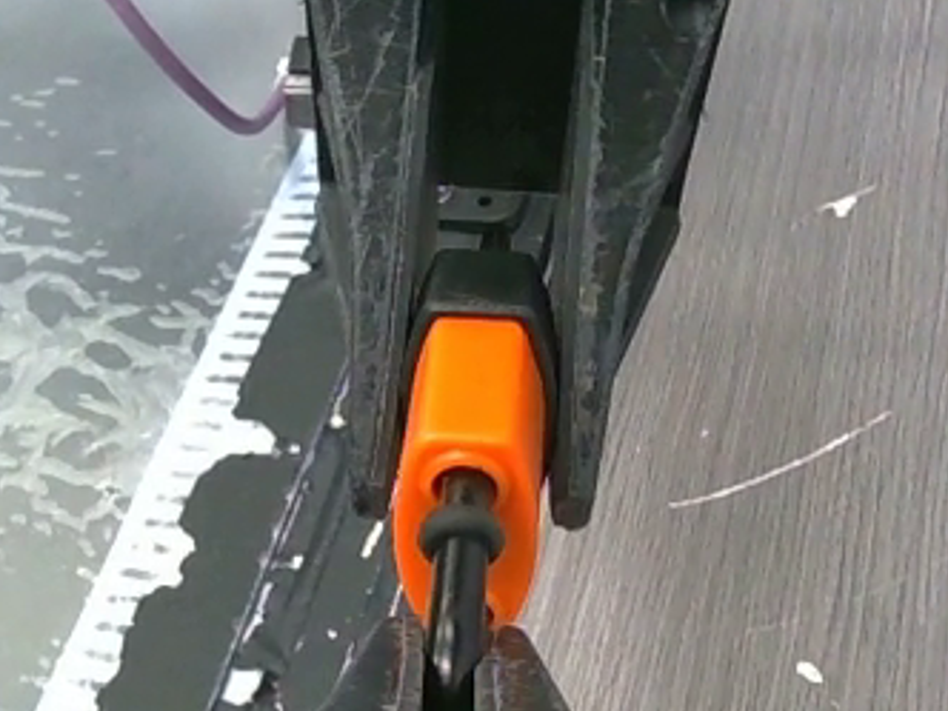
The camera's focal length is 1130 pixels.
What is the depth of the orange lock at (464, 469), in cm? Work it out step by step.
Actual size ≈ 1.9 cm
Endpoints: (402, 467), (541, 472)
Size in pixels = sqrt((541 - 402)^2 + (472 - 467)^2) = 139 px
Depth = focal length * actual size / size in pixels = 1130 * 1.9 / 139 = 15.4 cm
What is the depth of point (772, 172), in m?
0.439
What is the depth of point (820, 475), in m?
0.369
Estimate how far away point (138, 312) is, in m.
0.481
